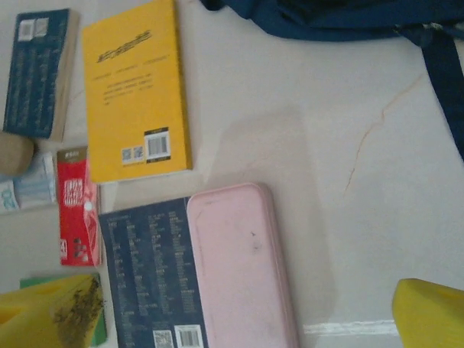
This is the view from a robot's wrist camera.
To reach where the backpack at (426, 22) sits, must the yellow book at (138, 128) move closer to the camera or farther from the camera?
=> closer
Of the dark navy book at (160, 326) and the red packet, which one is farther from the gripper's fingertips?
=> the red packet
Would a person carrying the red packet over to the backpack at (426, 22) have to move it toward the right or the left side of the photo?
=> right
